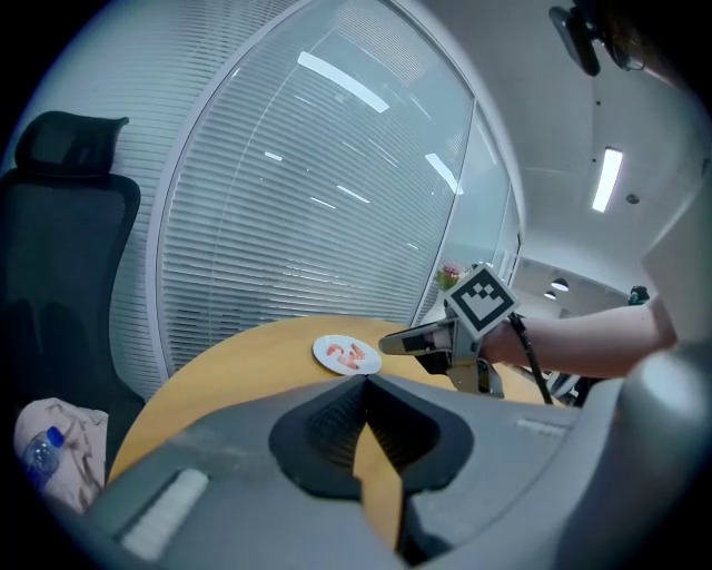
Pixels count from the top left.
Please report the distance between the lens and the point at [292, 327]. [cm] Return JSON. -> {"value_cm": 40.6}
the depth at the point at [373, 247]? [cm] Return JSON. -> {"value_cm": 62.4}
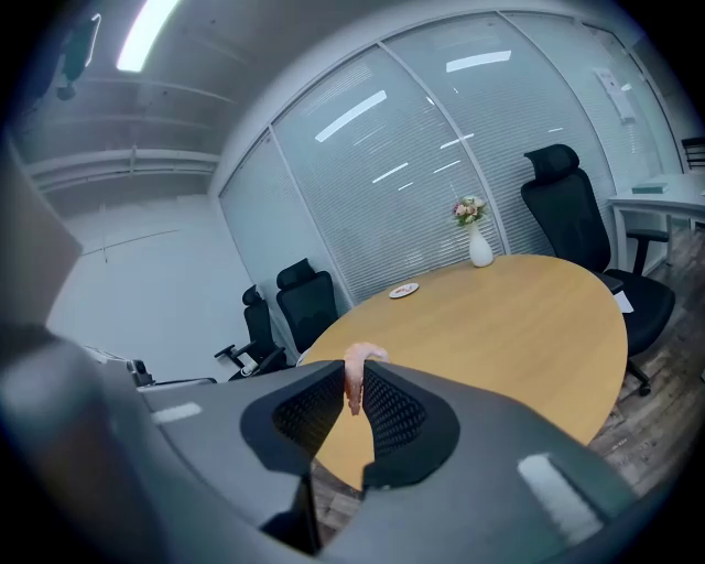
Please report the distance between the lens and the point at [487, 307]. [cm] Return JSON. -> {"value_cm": 37.4}
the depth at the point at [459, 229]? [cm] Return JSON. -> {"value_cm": 82.6}
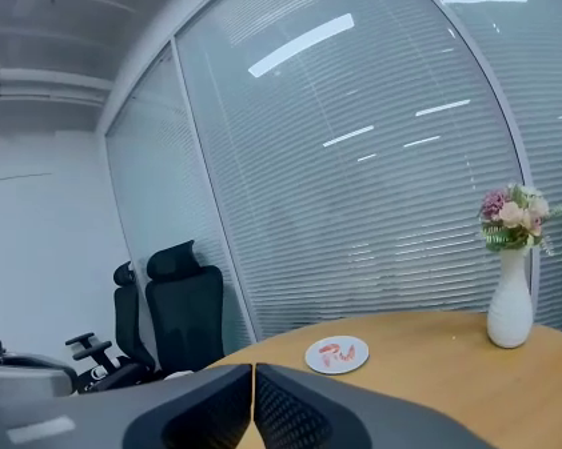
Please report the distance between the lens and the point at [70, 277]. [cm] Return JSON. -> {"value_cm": 102.8}
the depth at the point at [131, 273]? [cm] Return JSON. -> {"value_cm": 119.3}
